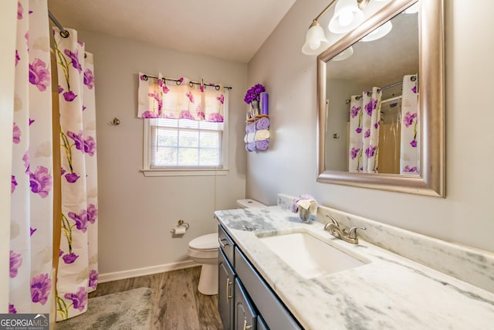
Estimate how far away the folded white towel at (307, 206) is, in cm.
117.7
